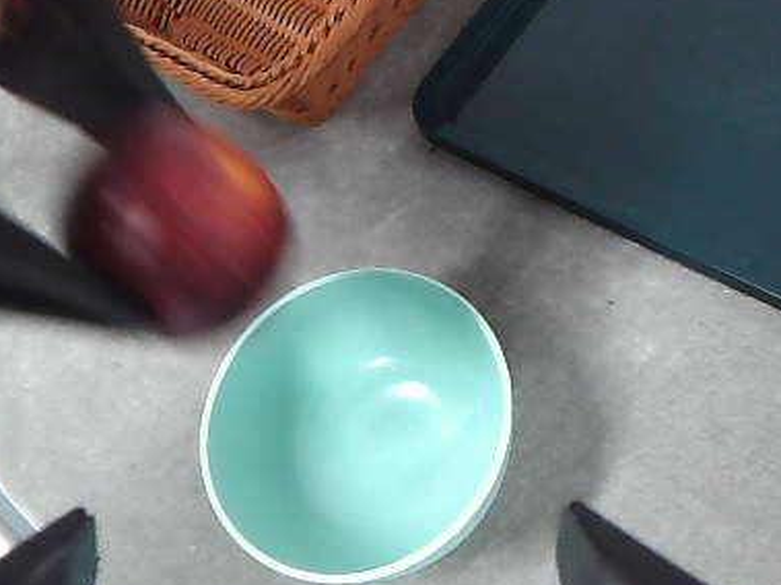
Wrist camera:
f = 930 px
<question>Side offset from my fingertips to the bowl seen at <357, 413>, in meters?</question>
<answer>0.013 m to the right.</answer>
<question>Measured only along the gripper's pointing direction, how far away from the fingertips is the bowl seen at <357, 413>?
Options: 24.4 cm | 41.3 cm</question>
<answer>24.4 cm</answer>
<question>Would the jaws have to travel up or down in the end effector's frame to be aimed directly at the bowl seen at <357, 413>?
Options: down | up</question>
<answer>down</answer>
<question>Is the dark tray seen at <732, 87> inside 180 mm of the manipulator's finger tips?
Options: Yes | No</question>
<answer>No</answer>
